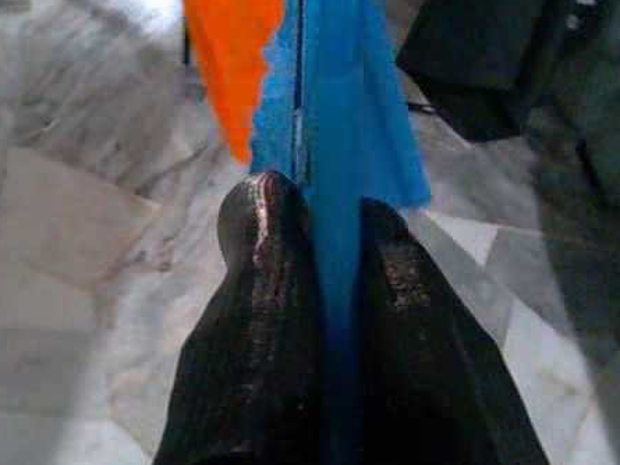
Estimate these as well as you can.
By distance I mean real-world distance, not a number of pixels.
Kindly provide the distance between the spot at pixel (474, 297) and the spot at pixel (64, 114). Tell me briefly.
approx 0.844 meters
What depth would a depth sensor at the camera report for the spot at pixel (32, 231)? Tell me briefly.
About 0.922 meters from the camera.
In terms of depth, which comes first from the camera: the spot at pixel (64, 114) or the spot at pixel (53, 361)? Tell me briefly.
The spot at pixel (53, 361), I think.
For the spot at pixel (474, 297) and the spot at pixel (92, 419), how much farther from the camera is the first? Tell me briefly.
0.181 meters behind.
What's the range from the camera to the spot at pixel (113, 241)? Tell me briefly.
About 0.925 meters.
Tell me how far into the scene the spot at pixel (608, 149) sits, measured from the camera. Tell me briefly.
Roughly 1.040 meters.
